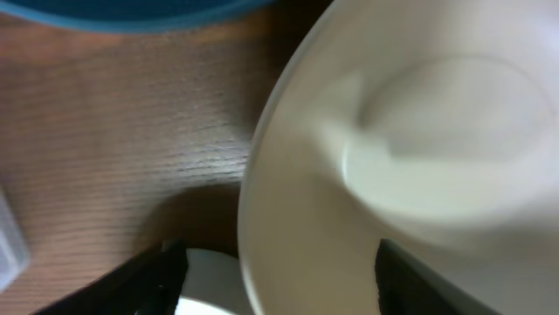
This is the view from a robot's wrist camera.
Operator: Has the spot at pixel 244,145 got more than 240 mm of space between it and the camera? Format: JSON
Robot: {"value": false}
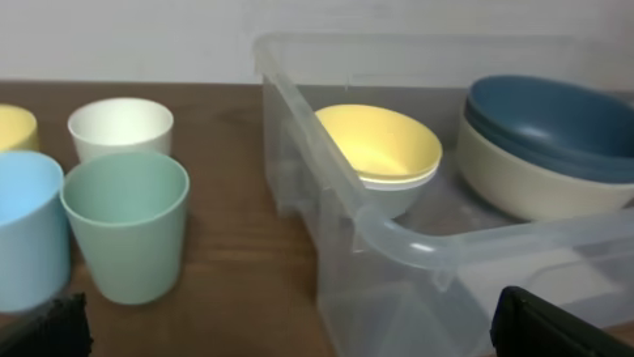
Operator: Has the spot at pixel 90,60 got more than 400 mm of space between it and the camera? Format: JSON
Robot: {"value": true}
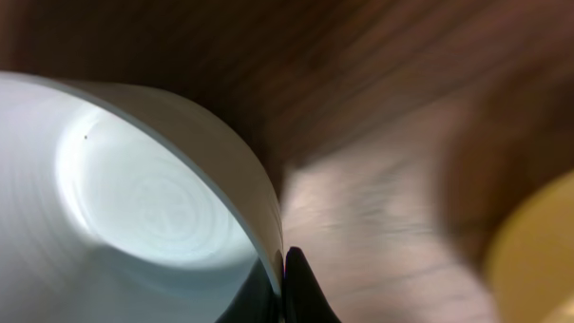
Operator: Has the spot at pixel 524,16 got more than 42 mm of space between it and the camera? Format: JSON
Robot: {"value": true}
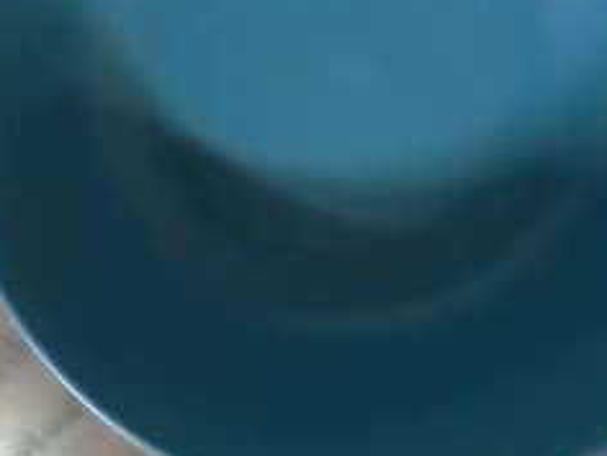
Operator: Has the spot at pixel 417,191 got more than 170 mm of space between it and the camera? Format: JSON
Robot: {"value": true}
